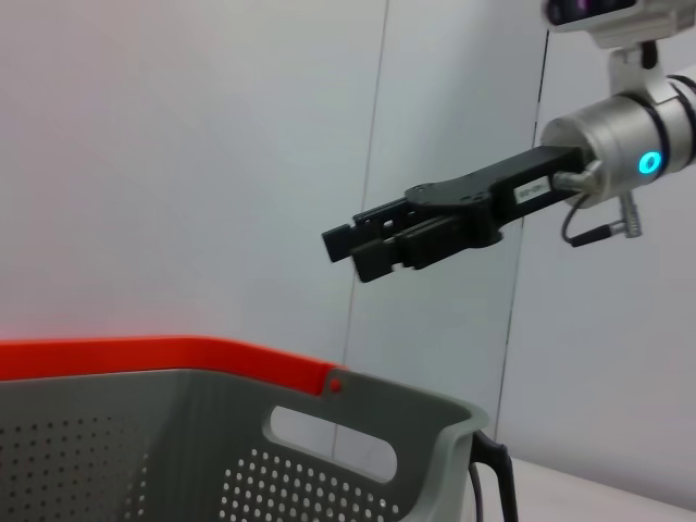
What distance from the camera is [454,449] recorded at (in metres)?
0.313

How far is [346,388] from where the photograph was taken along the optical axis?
0.439m

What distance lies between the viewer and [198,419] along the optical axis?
48.5 cm

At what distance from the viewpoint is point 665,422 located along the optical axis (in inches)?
34.63

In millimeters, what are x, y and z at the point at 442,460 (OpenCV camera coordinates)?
(46, 90, 307)

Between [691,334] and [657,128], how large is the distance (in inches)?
22.63

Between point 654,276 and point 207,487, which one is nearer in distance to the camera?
point 207,487

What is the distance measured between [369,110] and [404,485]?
0.394 meters

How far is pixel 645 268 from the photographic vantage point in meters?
0.896

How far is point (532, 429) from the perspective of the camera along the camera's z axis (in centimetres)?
97.4

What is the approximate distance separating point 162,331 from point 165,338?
0.84 inches

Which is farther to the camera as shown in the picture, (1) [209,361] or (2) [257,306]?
(2) [257,306]

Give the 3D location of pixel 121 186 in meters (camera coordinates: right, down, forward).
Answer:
(-0.151, -0.055, 0.459)

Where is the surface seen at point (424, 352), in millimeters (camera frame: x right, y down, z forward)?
(103, 108, 819)

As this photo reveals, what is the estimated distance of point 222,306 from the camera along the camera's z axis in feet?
1.791

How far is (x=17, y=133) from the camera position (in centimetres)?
40.0

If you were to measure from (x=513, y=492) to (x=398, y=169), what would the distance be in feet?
1.133

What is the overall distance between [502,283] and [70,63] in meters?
0.702

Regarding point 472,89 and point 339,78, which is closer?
point 339,78

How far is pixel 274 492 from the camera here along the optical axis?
0.461 m

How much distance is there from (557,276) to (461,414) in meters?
0.636

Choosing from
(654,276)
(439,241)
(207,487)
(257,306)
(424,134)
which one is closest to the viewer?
(439,241)

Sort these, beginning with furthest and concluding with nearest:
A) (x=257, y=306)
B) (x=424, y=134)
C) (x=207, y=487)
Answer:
1. (x=424, y=134)
2. (x=257, y=306)
3. (x=207, y=487)
